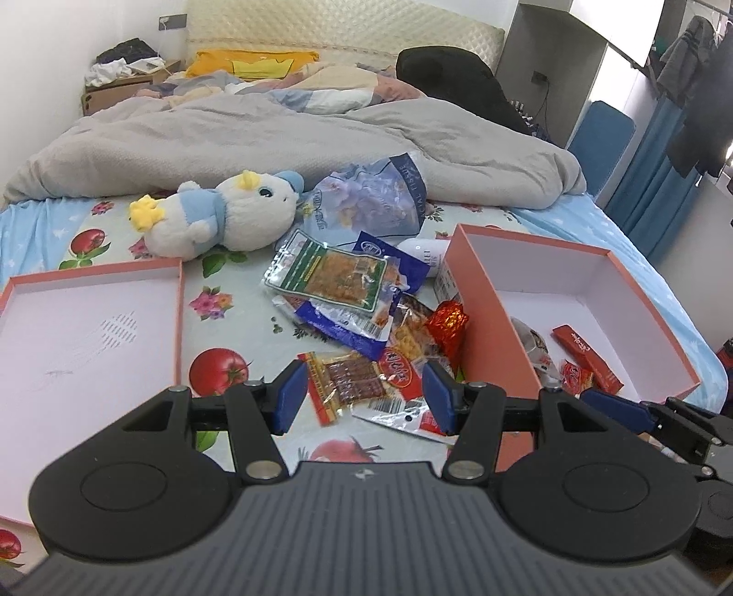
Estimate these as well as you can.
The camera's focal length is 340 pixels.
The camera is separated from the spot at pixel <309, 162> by 58 centimeters.
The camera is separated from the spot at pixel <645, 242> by 185 centimeters.
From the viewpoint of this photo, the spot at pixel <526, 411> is 9 centimeters away.
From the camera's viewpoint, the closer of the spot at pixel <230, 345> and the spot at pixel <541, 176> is the spot at pixel <230, 345>.
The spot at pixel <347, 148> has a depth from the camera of 64 centimeters.
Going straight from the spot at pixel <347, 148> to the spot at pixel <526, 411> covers 64 centimeters.
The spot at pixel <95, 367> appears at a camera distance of 30 centimeters.
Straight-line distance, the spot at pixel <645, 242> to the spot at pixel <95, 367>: 283 centimeters.
